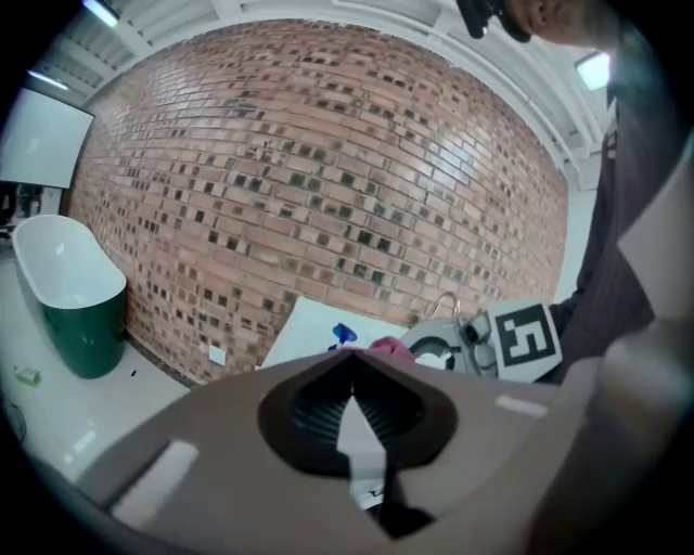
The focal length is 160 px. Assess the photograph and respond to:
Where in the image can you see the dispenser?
[342,333]

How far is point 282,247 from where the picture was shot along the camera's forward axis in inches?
22.60

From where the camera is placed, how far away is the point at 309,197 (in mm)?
554

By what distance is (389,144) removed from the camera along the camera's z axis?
543mm

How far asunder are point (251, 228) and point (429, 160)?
30.43 inches

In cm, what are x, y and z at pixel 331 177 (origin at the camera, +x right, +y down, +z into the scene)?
(-6.9, -35.9, 54.8)

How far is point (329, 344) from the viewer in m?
0.474

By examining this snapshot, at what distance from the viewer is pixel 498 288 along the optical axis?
27.81 inches

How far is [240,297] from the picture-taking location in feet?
1.933

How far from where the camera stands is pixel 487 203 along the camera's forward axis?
2.043 feet

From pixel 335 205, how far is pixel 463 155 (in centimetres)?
66.1

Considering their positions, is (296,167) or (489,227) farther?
(489,227)

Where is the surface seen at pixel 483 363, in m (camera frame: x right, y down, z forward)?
(0.134, 0.090, 0.125)

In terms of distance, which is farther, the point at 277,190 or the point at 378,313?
the point at 378,313

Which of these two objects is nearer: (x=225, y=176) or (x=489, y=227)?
(x=225, y=176)

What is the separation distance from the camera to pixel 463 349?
15.0 cm

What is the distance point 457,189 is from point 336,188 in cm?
52.6

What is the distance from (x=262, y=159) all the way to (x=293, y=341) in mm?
657
